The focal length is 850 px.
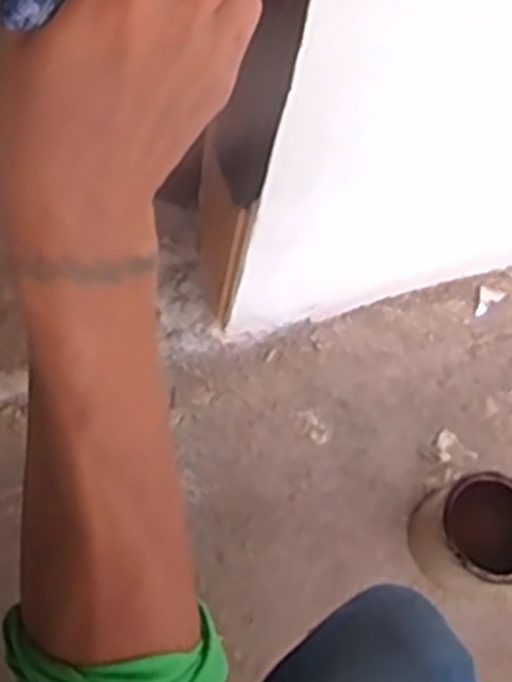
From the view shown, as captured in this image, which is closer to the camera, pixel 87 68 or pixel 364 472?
pixel 87 68

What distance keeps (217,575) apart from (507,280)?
0.48 m

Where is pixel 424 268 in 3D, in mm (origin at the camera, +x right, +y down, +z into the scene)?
(199, -89, 1025)

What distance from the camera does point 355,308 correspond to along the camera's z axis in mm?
1003

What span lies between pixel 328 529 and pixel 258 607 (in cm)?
10.4

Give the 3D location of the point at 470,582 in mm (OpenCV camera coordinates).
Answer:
(197, 219, 855)

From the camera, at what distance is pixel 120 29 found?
0.853ft

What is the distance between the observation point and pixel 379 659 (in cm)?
61.5

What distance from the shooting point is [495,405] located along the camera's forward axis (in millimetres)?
996

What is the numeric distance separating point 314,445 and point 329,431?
0.076ft

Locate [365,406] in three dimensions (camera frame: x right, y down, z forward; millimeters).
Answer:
(120, 69, 983)

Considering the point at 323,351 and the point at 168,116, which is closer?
the point at 168,116

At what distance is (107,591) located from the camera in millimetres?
329

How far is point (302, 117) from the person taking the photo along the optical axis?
1.00 metres

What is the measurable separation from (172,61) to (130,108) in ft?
0.07

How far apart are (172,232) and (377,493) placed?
353 millimetres

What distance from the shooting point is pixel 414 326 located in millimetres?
1012

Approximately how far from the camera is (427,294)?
3.367ft

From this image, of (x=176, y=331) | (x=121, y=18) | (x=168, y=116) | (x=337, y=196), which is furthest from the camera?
(x=337, y=196)

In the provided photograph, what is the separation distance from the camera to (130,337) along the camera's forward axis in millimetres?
307

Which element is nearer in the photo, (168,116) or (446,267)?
(168,116)

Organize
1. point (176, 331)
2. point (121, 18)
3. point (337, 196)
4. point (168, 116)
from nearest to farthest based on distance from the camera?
1. point (121, 18)
2. point (168, 116)
3. point (176, 331)
4. point (337, 196)

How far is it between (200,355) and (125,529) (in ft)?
2.05
